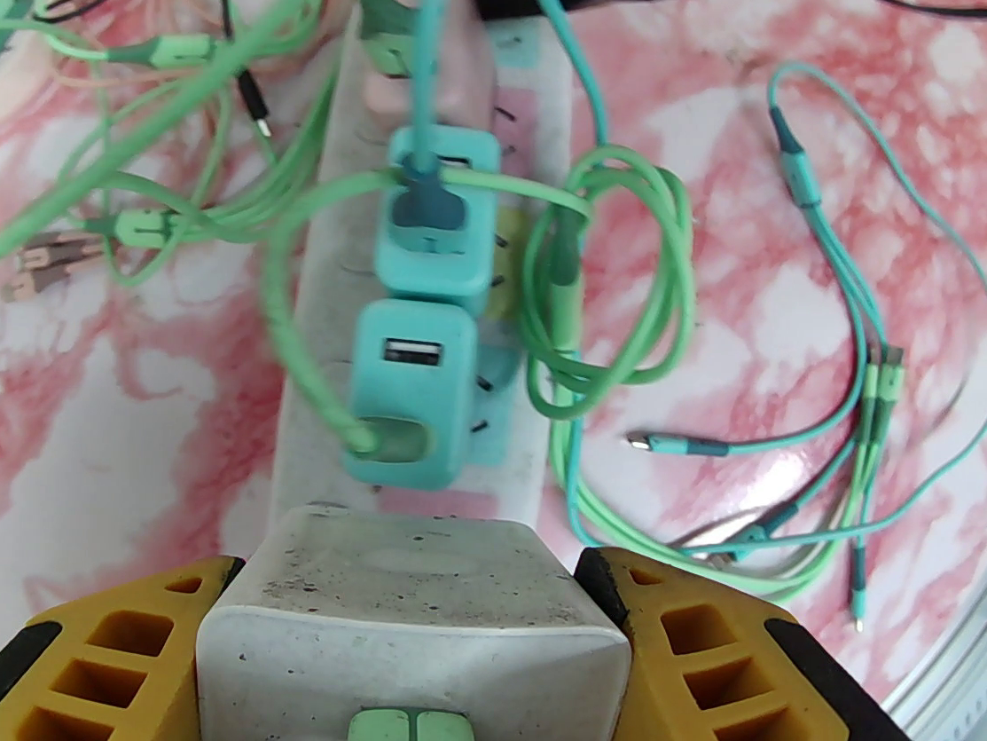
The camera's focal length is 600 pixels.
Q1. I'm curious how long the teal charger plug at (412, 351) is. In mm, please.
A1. 40

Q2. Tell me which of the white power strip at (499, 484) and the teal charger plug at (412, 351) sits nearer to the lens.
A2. teal charger plug

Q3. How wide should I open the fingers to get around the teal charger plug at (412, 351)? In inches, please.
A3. 1.0

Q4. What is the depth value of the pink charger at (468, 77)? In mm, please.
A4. 140

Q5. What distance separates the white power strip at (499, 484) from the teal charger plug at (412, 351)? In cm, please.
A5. 6.0

